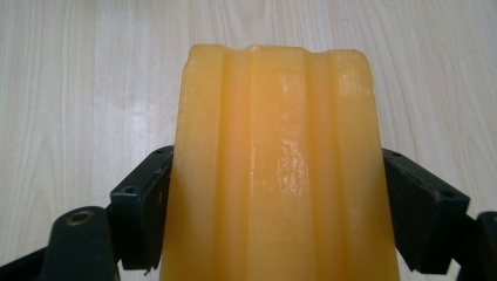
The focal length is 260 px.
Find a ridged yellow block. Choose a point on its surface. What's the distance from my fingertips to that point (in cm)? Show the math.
Where the fingertips would meet: pixel (268, 155), depth ≈ 11.2 cm
Ridged yellow block: pixel (278, 212), depth ≈ 7.4 cm
Forward = object depth − fingertip depth = 7.4 − 11.2 = -3.8 cm
Right of the fingertips ≈ 0.0 cm
Down from the fingertips ≈ 1.4 cm
Total distance = √(forward² + right² + down²) = √((-3.8)² + 0.0² + 1.4²) = 4.0 cm
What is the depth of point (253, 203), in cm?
7.4
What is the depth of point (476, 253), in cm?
5.8
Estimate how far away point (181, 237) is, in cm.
7.3
